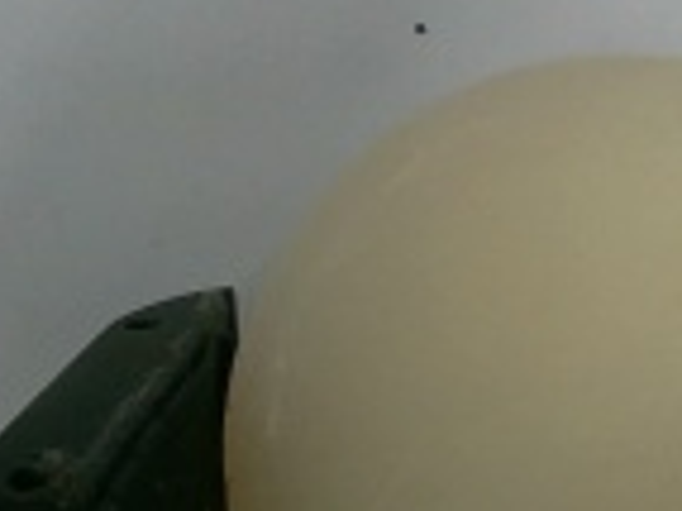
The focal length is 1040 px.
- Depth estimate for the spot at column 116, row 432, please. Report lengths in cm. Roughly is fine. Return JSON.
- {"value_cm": 7}
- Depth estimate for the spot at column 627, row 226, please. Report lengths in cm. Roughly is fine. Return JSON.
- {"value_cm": 7}
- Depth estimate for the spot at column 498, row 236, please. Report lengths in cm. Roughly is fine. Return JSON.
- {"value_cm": 8}
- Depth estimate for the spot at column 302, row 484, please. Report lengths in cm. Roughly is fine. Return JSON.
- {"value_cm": 8}
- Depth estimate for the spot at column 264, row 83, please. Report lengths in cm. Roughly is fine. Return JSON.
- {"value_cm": 12}
